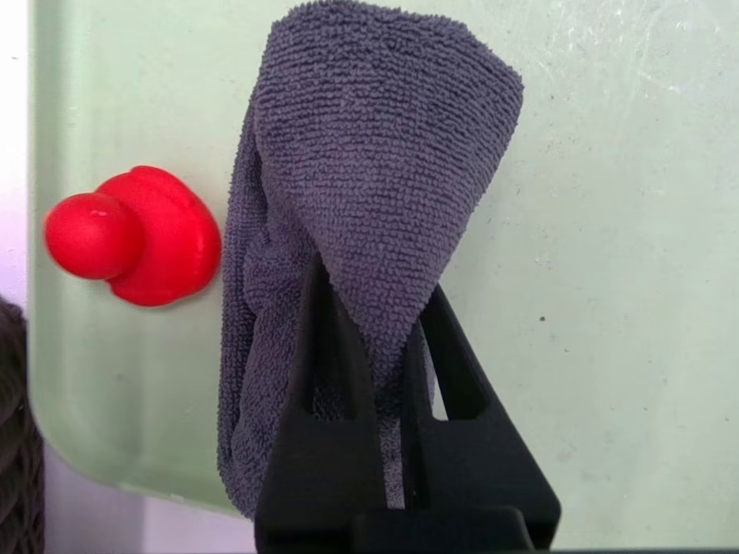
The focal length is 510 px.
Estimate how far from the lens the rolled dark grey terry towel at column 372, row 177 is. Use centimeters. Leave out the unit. 9.5
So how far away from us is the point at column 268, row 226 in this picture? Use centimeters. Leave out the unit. 11.7
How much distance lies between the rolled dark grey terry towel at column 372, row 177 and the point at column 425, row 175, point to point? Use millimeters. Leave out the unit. 10
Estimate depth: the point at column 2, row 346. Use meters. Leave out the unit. 0.173
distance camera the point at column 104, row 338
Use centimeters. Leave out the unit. 18.9
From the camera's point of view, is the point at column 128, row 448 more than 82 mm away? yes
